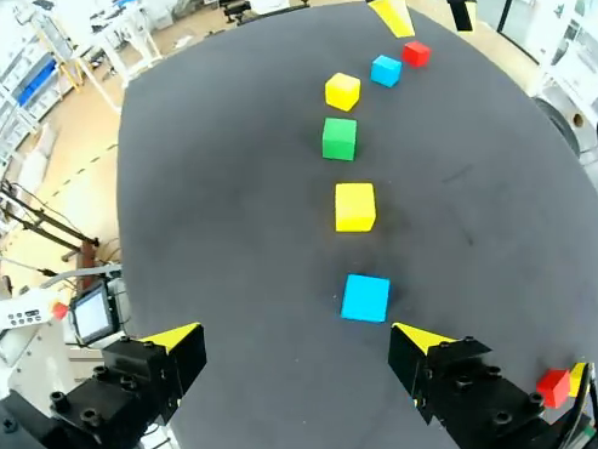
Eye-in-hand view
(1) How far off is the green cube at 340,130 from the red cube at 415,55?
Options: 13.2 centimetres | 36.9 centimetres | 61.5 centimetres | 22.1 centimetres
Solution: 22.1 centimetres
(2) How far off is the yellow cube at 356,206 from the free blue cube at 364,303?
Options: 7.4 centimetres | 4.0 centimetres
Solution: 7.4 centimetres
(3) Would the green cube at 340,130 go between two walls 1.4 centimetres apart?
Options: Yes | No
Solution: No
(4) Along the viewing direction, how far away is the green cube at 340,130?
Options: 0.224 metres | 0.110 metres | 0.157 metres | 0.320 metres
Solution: 0.224 metres
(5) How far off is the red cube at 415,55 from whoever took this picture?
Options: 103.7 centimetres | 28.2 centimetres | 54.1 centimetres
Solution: 28.2 centimetres
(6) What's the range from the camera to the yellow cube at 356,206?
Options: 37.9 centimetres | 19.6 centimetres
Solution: 19.6 centimetres
